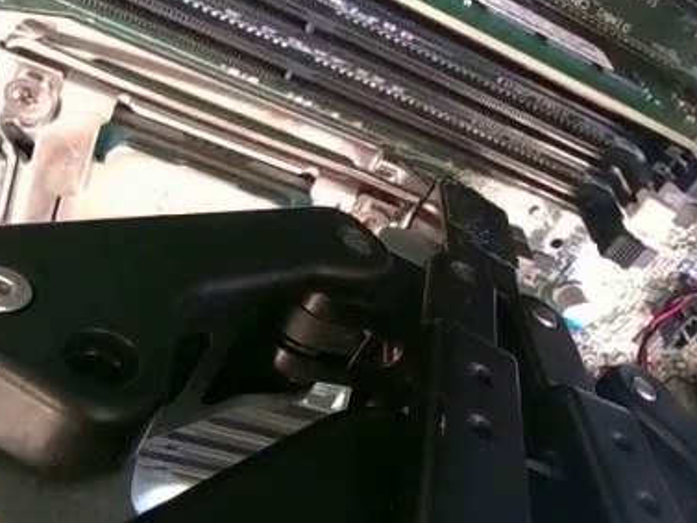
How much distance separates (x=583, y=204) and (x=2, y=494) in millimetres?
125

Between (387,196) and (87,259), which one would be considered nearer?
(87,259)

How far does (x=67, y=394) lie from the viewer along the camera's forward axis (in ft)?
0.22

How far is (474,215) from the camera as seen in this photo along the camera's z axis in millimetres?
142

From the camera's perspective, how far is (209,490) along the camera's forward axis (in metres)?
0.07

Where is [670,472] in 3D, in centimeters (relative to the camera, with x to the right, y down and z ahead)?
(4.5, 3.0, 9.8)

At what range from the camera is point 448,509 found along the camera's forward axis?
0.07 m

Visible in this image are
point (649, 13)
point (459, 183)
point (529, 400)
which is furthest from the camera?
point (459, 183)

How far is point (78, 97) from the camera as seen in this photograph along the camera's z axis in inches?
5.49

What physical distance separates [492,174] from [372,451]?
0.09 metres

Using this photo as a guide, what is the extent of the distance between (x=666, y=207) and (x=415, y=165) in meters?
0.05

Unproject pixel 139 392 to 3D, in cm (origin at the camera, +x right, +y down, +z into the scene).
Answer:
(-1.9, 1.2, 7.1)

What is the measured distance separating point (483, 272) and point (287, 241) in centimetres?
3.7

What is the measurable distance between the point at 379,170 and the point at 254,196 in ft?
0.09

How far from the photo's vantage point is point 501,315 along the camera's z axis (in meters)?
0.12

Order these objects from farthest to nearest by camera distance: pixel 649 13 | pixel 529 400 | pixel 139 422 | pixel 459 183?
pixel 459 183, pixel 649 13, pixel 529 400, pixel 139 422

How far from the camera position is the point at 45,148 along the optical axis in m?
0.15

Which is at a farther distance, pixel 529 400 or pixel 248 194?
pixel 248 194

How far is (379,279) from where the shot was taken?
10.8 centimetres

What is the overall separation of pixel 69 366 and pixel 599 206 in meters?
0.12

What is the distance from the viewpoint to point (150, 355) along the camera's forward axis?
75 millimetres

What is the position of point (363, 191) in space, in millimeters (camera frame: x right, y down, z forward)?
(3, -15, 156)

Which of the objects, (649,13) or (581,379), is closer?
(581,379)
